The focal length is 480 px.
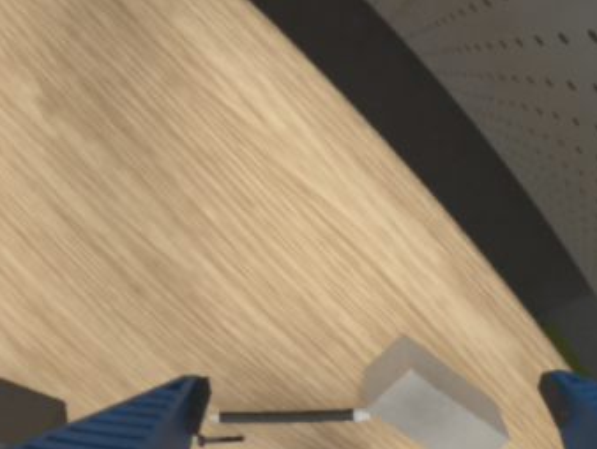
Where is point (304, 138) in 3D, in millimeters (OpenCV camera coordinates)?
(3, -49, 270)

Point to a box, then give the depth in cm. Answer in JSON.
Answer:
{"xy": [7, 419], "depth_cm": 31.3}

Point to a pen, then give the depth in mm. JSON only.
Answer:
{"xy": [290, 416], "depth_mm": 326}

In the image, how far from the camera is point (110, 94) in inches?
10.66

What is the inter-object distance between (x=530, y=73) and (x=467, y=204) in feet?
2.305

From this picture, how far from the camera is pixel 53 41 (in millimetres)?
262

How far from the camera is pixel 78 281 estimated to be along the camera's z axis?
0.314 m

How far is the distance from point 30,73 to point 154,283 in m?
0.163

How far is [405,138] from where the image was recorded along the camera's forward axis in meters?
1.080

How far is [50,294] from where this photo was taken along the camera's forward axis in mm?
320

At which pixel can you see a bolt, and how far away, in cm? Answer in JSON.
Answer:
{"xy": [218, 441], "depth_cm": 34.1}

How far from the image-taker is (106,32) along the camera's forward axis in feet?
0.849

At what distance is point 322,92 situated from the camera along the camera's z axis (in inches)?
10.28

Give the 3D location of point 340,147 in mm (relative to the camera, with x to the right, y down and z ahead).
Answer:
(23, -44, 270)

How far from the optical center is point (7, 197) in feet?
0.979
